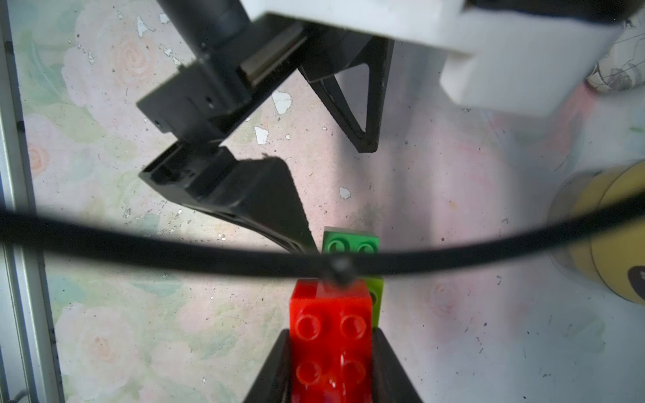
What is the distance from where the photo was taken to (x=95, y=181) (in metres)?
0.221

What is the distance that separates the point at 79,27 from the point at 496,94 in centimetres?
33.9

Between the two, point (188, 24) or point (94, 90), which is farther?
point (94, 90)

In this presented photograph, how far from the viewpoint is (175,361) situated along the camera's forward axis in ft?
0.775

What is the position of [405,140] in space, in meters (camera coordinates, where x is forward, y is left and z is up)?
(0.223, -0.079, 0.062)

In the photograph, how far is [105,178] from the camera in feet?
0.725

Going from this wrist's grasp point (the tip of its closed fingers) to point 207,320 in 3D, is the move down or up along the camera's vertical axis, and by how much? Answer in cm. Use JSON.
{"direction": "down", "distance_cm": 5.7}

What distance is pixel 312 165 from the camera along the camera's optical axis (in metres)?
0.223

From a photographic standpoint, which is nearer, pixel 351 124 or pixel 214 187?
pixel 214 187

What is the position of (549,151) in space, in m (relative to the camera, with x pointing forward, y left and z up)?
(0.226, -0.223, 0.053)

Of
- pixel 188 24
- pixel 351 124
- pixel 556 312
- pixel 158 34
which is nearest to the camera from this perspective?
pixel 188 24

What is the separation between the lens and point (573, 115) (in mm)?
223

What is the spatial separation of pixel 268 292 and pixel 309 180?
11.4cm

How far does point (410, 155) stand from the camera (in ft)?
0.735

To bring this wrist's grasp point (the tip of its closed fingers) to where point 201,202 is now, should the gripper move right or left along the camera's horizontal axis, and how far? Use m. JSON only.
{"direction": "left", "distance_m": 0.046}

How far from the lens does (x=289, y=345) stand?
0.085 m

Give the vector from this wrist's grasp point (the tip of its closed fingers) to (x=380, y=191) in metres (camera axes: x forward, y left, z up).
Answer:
(0.131, -0.054, 0.066)

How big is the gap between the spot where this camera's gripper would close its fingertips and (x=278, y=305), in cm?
15.2

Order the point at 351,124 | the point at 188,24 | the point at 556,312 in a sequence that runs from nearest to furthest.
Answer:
the point at 188,24 < the point at 351,124 < the point at 556,312

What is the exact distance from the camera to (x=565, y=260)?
0.208 metres

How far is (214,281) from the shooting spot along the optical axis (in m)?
0.230

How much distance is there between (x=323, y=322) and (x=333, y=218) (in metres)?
0.150

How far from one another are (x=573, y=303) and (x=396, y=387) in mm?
300

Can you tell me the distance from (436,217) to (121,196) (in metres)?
0.314

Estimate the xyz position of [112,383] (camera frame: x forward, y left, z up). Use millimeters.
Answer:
(237, 224, -171)

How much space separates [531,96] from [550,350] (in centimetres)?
31.0
